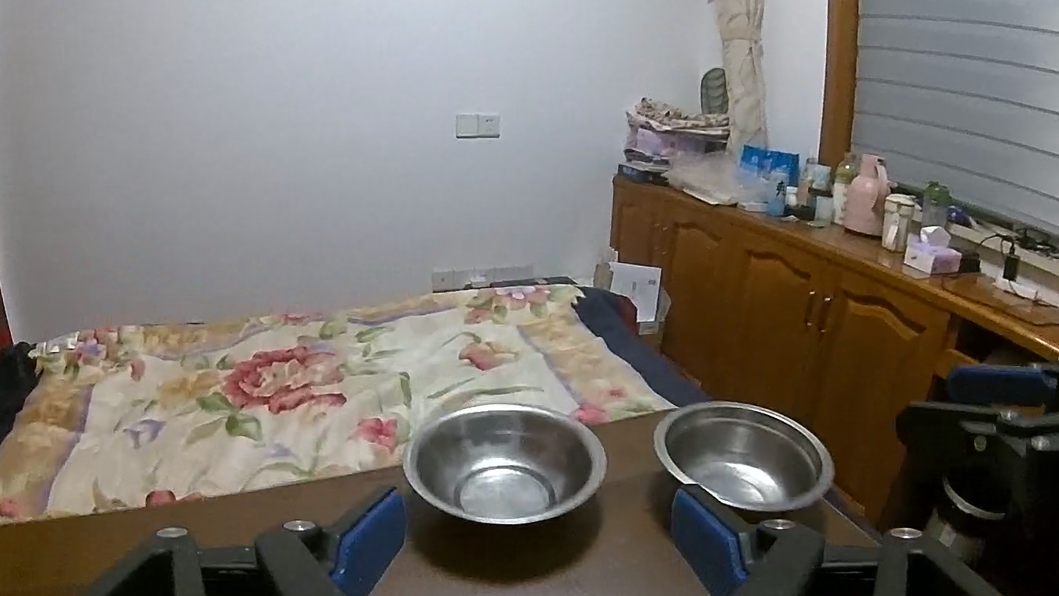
Q: How much does the steel bowl @ column 483, row 462 measure along its longest side?
A: That's around 12.7 centimetres.
Q: From where this photo was taken, how far away is the steel bowl @ column 483, row 462?
A: Roughly 40.4 centimetres from the viewpoint.
Q: Depth reading at the wooden sideboard @ column 803, row 322?
A: It's 141.5 centimetres away.
Q: Give an estimate of the distance between the steel bowl @ column 483, row 462 and the wooden sideboard @ column 803, row 322.
A: They're about 125.3 centimetres apart.
